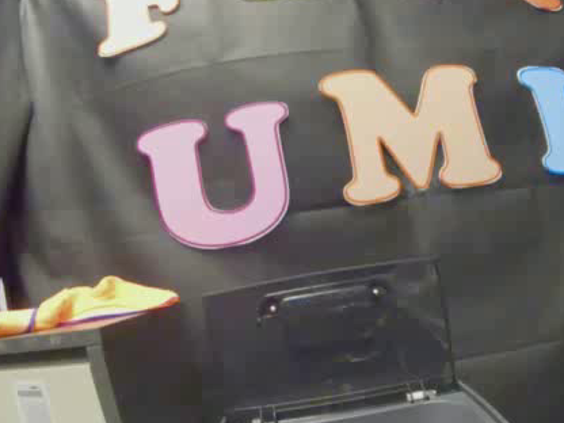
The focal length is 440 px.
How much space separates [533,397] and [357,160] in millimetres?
672

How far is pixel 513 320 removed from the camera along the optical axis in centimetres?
77.6

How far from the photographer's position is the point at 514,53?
2.881ft

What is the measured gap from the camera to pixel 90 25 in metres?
0.932

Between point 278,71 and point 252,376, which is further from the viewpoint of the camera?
point 278,71

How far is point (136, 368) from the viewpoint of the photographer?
1.241 ft

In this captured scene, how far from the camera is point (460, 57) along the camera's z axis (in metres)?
0.872

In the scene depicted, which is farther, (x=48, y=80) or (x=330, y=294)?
(x=48, y=80)

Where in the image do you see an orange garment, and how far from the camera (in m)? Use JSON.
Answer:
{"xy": [48, 315], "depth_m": 0.384}

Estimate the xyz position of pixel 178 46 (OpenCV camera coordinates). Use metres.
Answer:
(-0.223, -0.419, 0.894)

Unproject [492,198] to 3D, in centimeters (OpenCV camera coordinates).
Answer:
(41.5, -4.2, 81.5)

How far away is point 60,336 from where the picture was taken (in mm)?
322

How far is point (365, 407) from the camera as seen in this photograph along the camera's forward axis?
55.7cm

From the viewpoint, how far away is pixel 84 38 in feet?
3.038

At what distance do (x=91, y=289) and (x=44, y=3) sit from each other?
1.012m

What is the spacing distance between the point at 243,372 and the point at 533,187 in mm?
700

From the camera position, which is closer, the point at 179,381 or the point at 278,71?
the point at 179,381

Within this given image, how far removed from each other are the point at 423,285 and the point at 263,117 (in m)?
0.475
